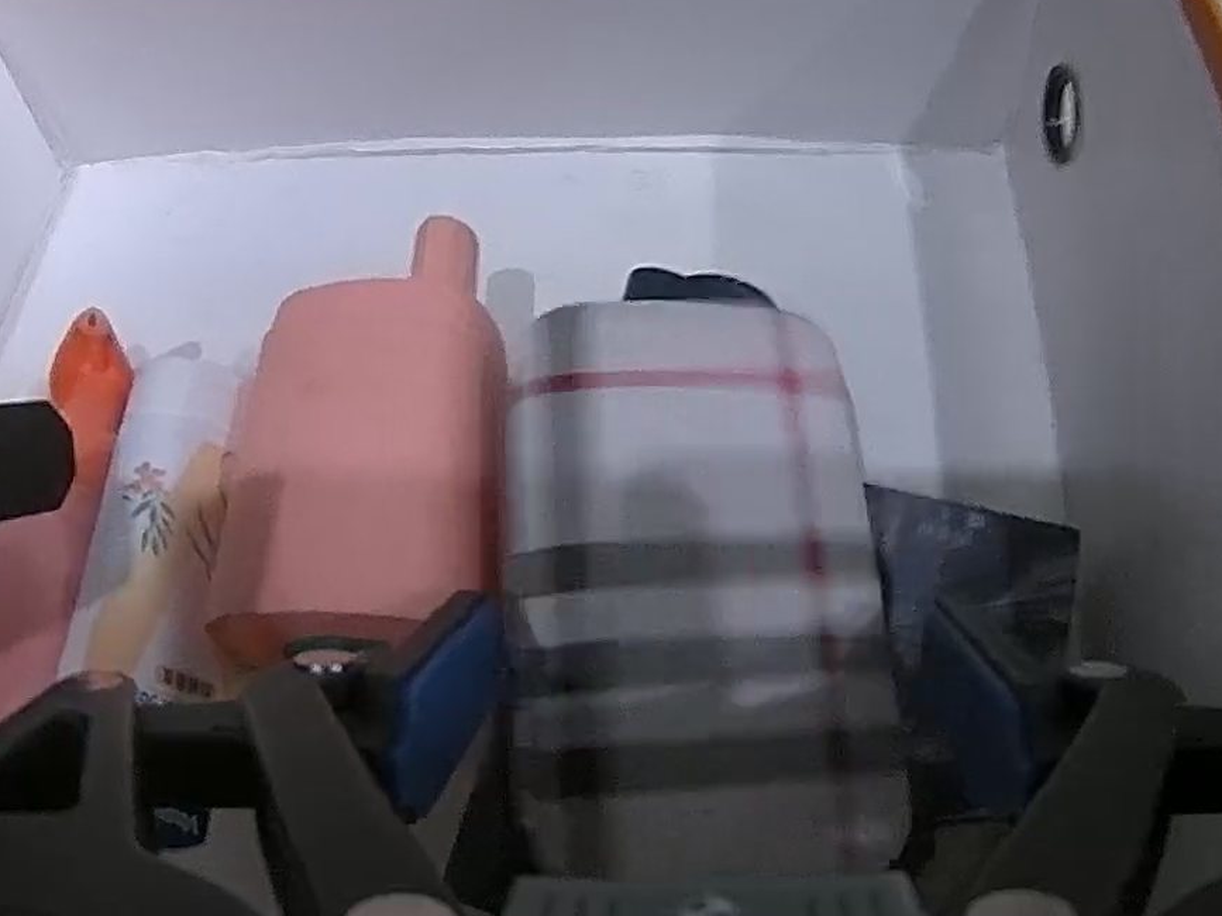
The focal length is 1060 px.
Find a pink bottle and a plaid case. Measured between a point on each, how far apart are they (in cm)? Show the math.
Pink bottle: pixel (367, 437), depth ≈ 17.7 cm
Plaid case: pixel (704, 718), depth ≈ 12.3 cm
Difference across the image ≈ 6.7 cm
Depth difference = 17.7 - 12.3 = 5.4 cm
Total distance = sqrt(difference across the image^2 + depth difference^2) = sqrt(6.7^2 + 5.4^2) = 8.6 cm
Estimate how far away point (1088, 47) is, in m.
0.205
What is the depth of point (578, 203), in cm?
27.3
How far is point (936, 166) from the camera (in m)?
0.278
